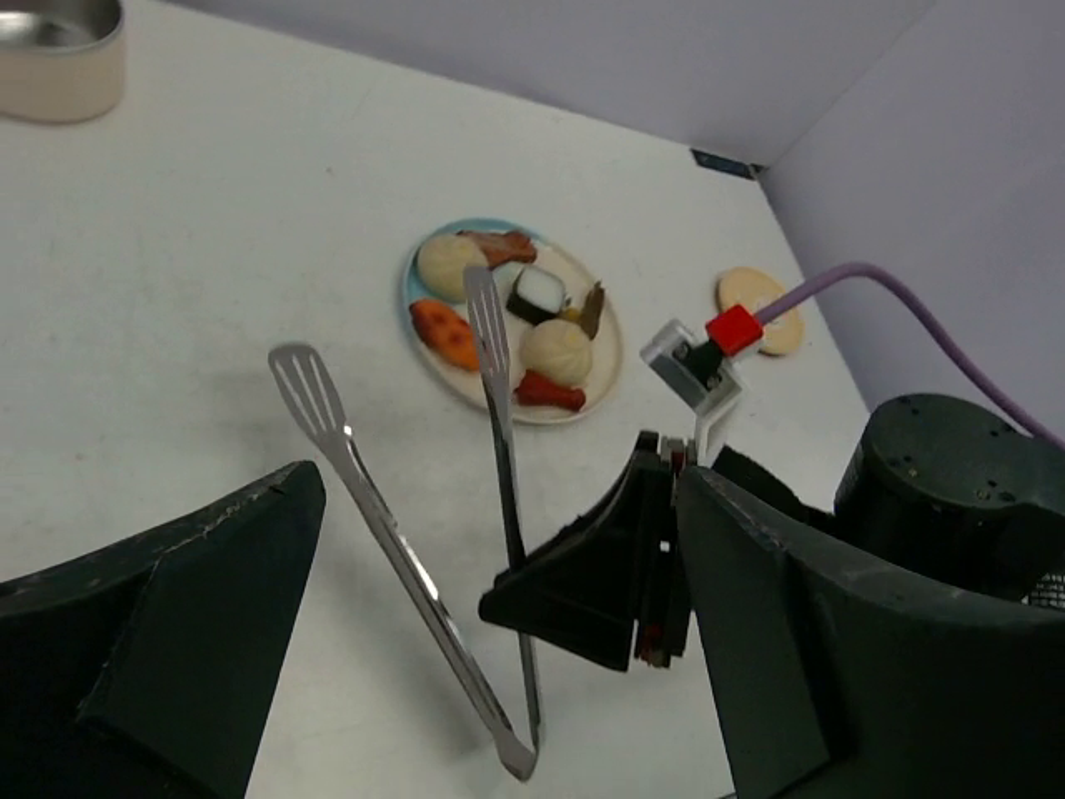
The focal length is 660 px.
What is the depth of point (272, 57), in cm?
59.3
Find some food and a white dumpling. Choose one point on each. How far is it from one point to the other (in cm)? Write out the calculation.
Food: pixel (556, 348), depth ~ 52.4 cm
White dumpling: pixel (445, 257), depth ~ 52.1 cm
Gap in the image plane ~ 11.5 cm
Depth gap = 52.4 - 52.1 = 0.3 cm
Total distance = sqrt(gap in the image plane**2 + depth gap**2) = sqrt(11.5**2 + 0.3**2) = 11.5 cm
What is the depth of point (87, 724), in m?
0.072
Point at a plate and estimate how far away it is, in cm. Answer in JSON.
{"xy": [553, 258], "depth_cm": 63.0}
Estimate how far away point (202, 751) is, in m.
0.096
